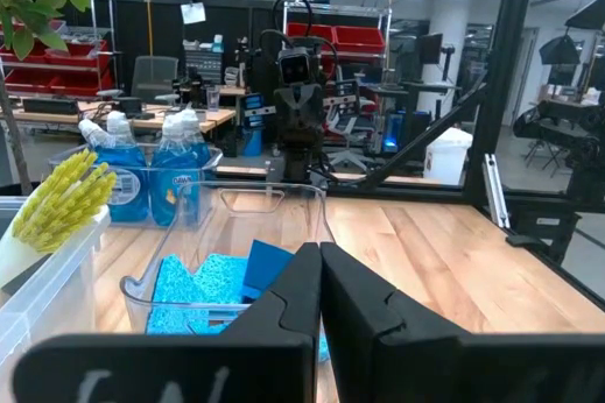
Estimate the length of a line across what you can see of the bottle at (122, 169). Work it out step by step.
Physical size: about 16.2 cm
Edges: (108, 116), (137, 221)
Size in pixels = sqrt((137 - 108)^2 + (221 - 116)^2) = 109 px
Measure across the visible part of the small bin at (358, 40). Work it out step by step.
Physical size: about 53.6 cm
Edges: (335, 38), (384, 41)
Size in pixels = sqrt((384 - 335)^2 + (41 - 38)^2) = 49 px
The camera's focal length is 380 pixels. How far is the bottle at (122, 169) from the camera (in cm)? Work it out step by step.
Depth = focal length * physical size / size in pixels = 380 * 16.2 / 109 = 56.5 cm
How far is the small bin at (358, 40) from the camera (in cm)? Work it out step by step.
Depth = focal length * physical size / size in pixels = 380 * 53.6 / 49 = 415.7 cm
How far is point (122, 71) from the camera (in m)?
4.626
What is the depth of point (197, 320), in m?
0.281
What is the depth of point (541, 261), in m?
0.544
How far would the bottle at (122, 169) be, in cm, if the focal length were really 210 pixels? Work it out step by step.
Depth = focal length * physical size / size in pixels = 210 * 16.2 / 109 = 31.2 cm
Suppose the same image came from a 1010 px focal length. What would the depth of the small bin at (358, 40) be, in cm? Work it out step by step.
Depth = focal length * physical size / size in pixels = 1010 * 53.6 / 49 = 1104.8 cm
